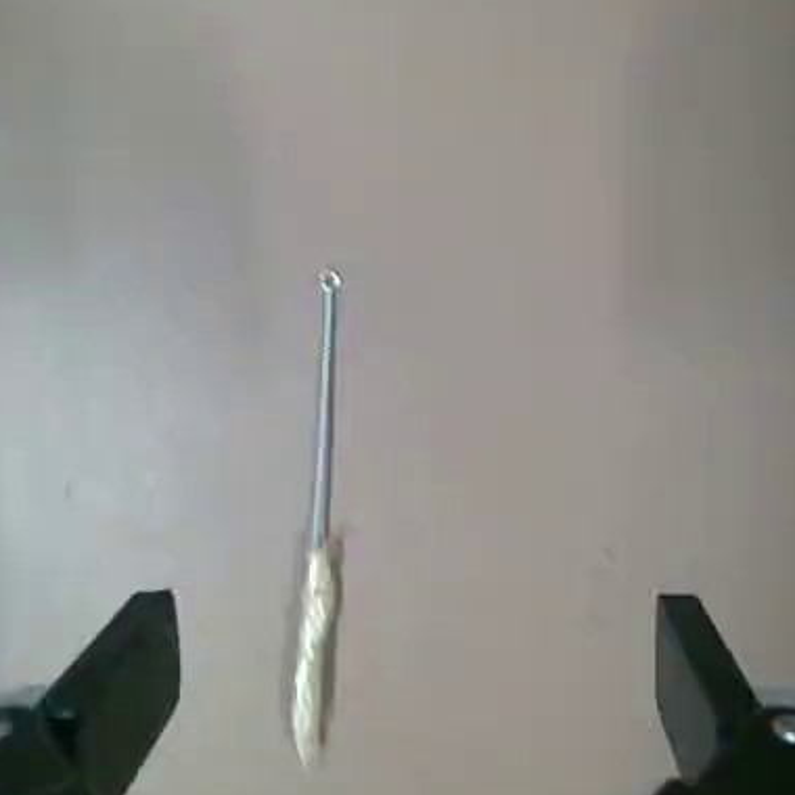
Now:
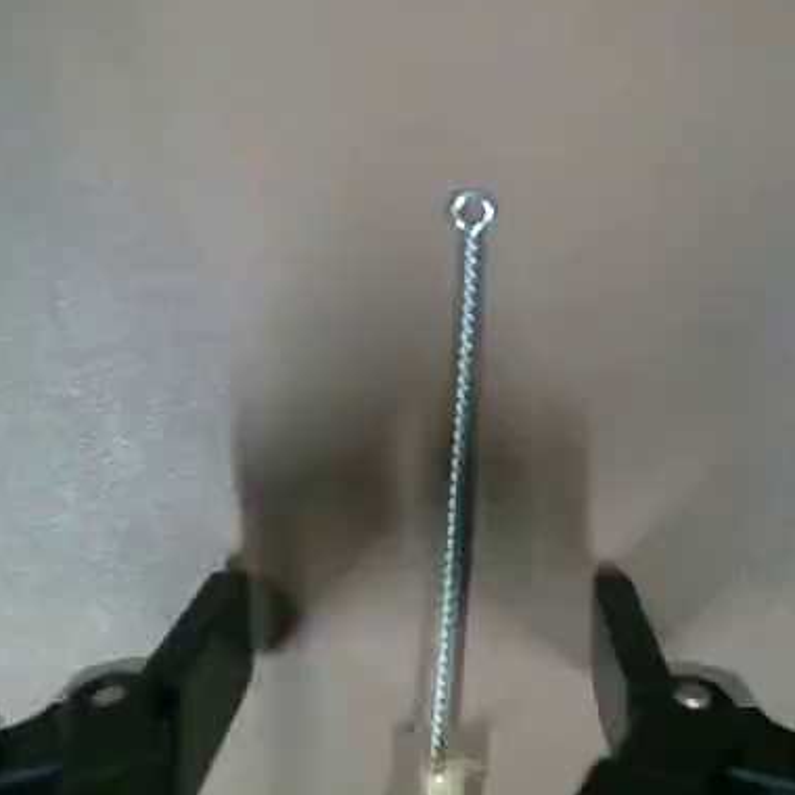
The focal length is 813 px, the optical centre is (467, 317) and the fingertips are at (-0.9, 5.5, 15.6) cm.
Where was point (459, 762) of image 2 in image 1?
[326, 544]
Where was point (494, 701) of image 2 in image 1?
[353, 520]
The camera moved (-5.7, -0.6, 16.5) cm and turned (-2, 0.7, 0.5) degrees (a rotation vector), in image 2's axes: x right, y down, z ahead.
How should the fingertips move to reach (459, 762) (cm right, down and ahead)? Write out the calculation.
In image 1: (326, 544)
Lens distortion: small
Without the rotation = (326, 544) rotated by (2, -0.7, -0.5) degrees = (319, 515)
Disparity in y = 515 - 762 = -247 px
Pixels from centre = 515 - 317 = 198 px
Depth = (focal length * move down - pixels from centre * move ahead) / disparity = (813 * (-0.6) - 198 * 16.5) / (-247) = (-487.8 - 3267) / (-247) = -3754.8 / (-247) = 15.2 cm
Right of the camera = (x - centre x) * depth / focal length = (459 - 467) * 15.2 / 813 = -0.1 cm
Down from the camera = (y - centre y) * depth / focal length = (762 - 317) * 15.2 / 813 = 8.3 cm
Offset = (right, down, depth) - fingertips = (-0.1, 8.3, 15.2) - (-0.9, 5.5, 15.6) = (0.8, 2.8, -0.4) cm
Between the fingers? no
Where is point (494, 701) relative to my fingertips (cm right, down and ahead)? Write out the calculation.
In image 1: (353, 520)
Lens distortion: small
Without the rotation = (353, 520) rotated by (2, -0.7, -0.5) degrees = (345, 491)
Disparity in y = 491 - 701 = -210 px
Pixels from centre = 491 - 317 = 174 px
Depth = (focal length * move down - pixels from centre * move ahead) / disparity = (813 * (-0.6) - 174 * 16.5) / (-210) = (-487.8 - 2871) / (-210) = -3358.8 / (-210) = 16.0 cm
Right of the camera = (x - centre x) * depth / focal length = (494 - 467) * 16.0 / 813 = 0.5 cm
Down from the camera = (y - centre y) * depth / focal length = (701 - 317) * 16.0 / 813 = 7.6 cm
Offset = (right, down, depth) - fingertips = (0.5, 7.6, 16.0) - (-0.9, 5.5, 15.6) = (1.4, 2.1, 0.4) cm
Between the fingers? no
